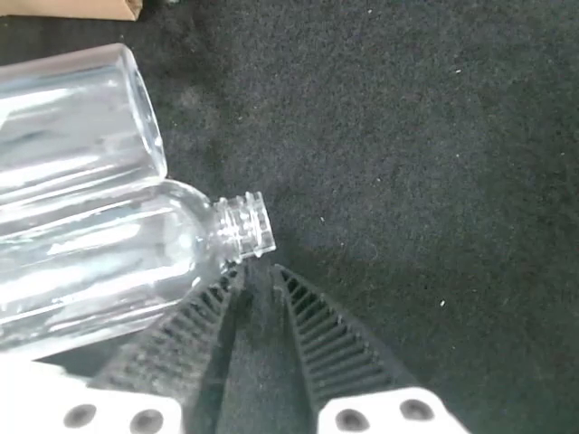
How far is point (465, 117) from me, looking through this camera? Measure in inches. 5.9 inches
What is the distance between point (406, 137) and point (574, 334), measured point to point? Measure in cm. 8.8 centimeters
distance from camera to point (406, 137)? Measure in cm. 15.1 centimeters
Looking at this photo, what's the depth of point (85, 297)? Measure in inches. 5.6 inches
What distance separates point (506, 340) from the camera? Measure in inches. 5.7 inches
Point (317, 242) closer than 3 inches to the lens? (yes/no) no
